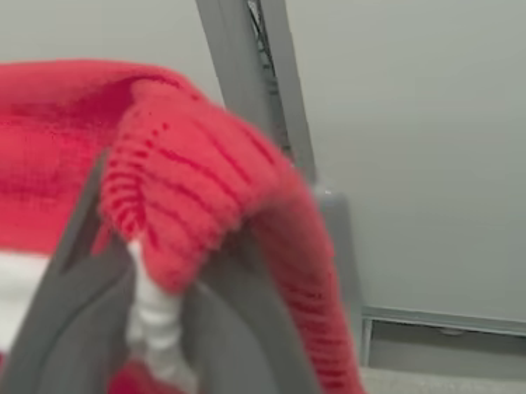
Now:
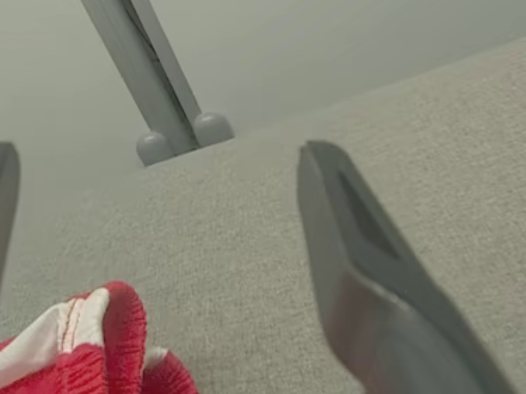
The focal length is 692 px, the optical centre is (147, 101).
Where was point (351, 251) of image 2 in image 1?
on the gripper
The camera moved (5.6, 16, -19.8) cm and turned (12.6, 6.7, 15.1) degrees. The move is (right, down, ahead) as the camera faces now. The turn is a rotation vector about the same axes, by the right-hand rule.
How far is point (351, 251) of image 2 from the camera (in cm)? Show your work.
In image 1: it moves with the camera, so can't triangulate
Estimated depth ≈ 8.6 cm
